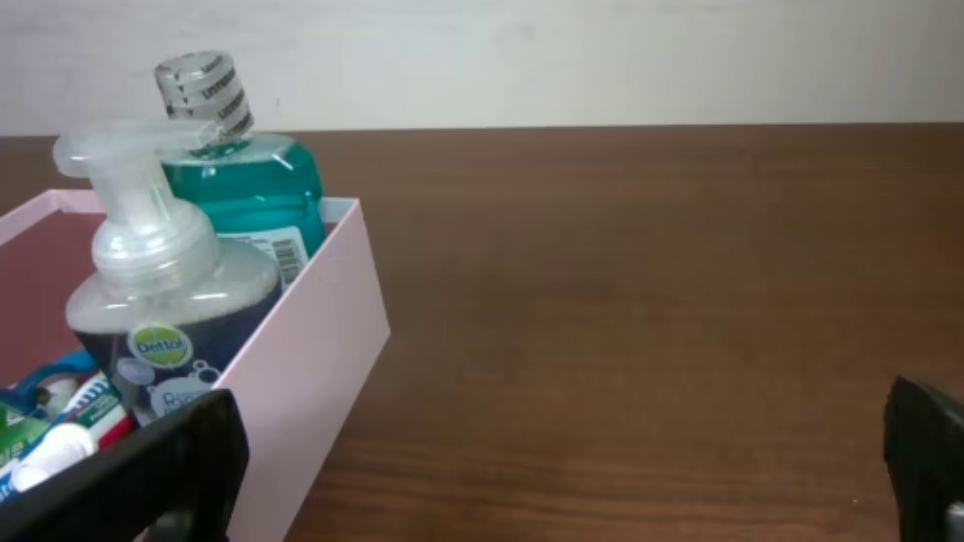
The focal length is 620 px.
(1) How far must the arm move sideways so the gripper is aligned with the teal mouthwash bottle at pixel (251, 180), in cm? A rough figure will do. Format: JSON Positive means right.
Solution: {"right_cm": -13}
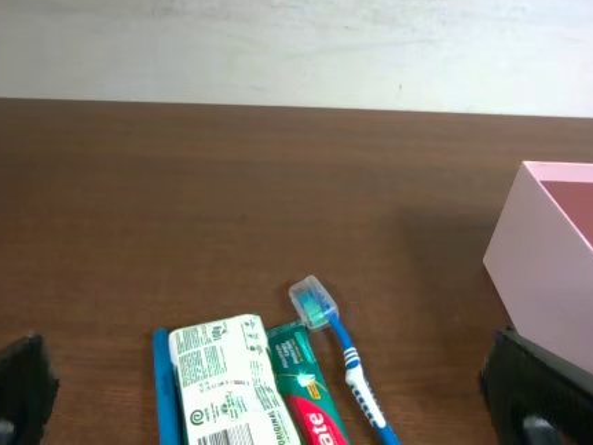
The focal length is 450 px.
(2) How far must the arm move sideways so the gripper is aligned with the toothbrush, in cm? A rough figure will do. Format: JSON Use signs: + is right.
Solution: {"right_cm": 3}
